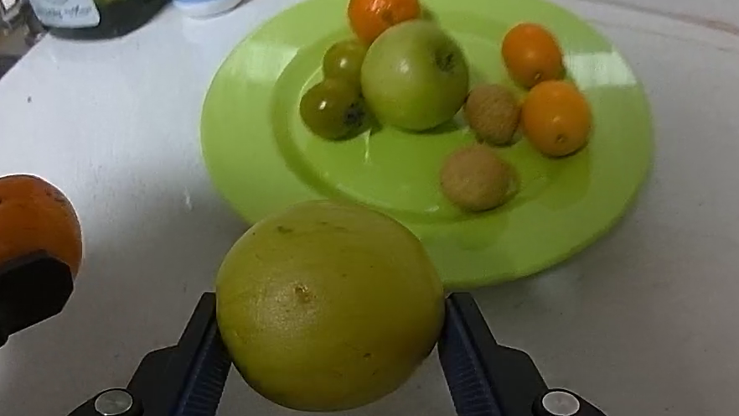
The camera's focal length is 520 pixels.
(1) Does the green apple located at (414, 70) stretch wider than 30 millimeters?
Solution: Yep
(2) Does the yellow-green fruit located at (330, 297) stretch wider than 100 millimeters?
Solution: Nope
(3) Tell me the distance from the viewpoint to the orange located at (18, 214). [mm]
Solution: 120 millimeters
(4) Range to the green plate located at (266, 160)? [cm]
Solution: 23.4 centimeters
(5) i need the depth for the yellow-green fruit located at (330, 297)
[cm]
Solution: 9.5 centimeters
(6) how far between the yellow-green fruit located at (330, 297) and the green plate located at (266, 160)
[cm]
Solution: 14.5 centimeters
